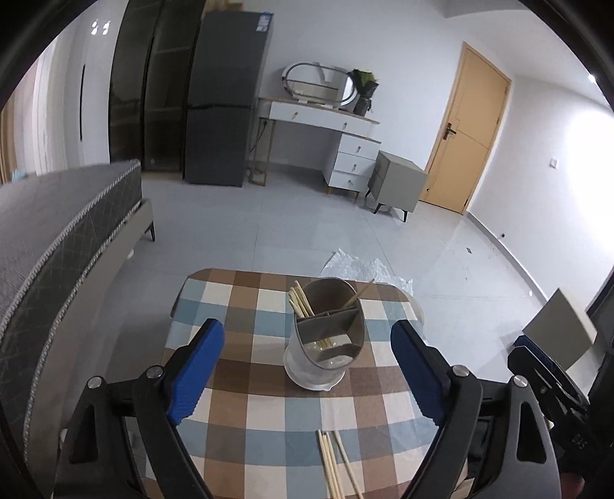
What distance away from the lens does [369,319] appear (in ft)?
1.772

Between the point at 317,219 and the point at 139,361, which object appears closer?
the point at 139,361

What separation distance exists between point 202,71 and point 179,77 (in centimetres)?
24.6

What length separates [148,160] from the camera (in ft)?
5.056

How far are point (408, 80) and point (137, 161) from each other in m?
2.353

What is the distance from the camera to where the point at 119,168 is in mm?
737

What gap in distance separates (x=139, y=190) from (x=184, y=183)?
0.889 m

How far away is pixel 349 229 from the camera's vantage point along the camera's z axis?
1.595 meters

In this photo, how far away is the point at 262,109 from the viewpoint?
1.417 meters

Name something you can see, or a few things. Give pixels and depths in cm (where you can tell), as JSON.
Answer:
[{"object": "grey bed", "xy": [57, 238]}, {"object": "small table", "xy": [192, 284], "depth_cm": 50.5}, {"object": "checked tablecloth", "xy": [268, 418], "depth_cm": 32.4}, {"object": "round utensil holder", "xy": [324, 346]}]

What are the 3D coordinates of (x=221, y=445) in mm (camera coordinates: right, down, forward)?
(-131, 284, 267)

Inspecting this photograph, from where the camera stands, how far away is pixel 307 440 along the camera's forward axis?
305 mm

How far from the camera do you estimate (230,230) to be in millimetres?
1302

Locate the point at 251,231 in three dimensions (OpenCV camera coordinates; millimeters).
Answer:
(-318, -175, 1332)

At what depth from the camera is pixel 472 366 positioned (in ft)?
2.852

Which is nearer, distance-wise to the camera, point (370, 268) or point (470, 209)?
point (370, 268)

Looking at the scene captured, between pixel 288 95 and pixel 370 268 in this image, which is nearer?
pixel 370 268

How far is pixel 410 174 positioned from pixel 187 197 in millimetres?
1685
